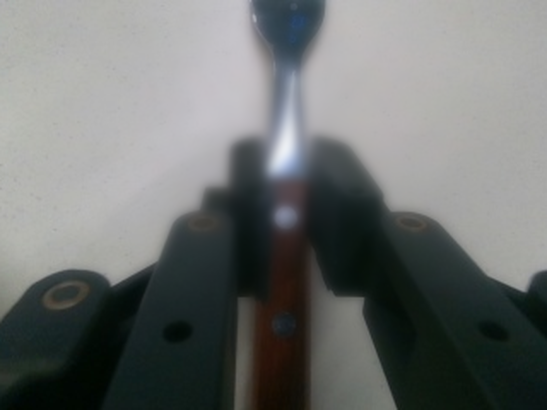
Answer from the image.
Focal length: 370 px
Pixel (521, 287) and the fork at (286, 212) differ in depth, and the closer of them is the fork at (286, 212).
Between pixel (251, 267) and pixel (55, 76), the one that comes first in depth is pixel (251, 267).
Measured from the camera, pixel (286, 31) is 11.1 cm away.
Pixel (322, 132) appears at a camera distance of 11.3 cm.
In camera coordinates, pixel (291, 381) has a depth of 9.0 cm.
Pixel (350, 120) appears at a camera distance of 11.9 cm.
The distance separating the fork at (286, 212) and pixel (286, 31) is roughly 5.6 cm.
